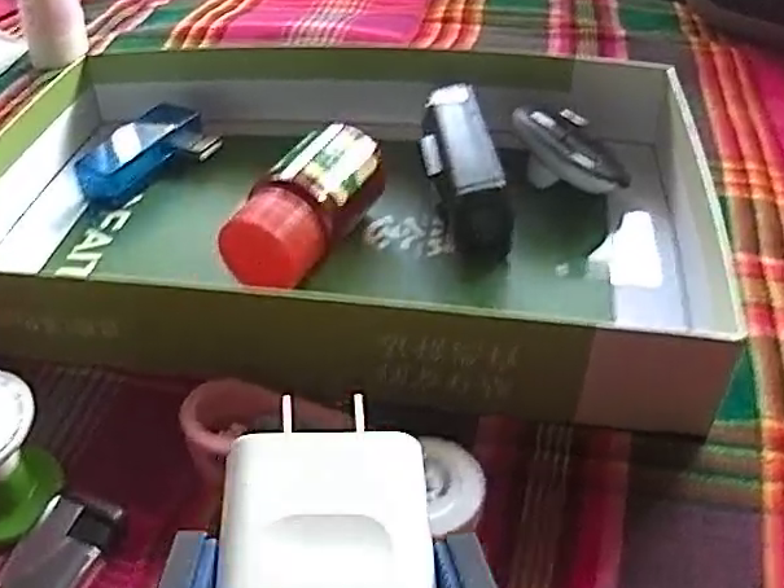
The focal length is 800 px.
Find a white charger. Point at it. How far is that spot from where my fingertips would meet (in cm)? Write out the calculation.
Where the fingertips would meet: at (323, 574), depth ~ 12.9 cm
White charger: at (325, 582), depth ~ 10.9 cm
Forward = object depth - fingertip depth = 10.9 - 12.9 = -2.0 cm
Right of the fingertips ~ 0.0 cm
Down from the fingertips ~ -0.5 cm
Total distance = sqrt(forward**2 + right**2 + down**2) = sqrt((-2.0)**2 + 0.0**2 + (-0.5)**2) = 2.1 cm
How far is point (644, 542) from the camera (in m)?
0.173
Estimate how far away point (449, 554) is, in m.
0.111
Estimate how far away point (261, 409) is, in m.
0.193
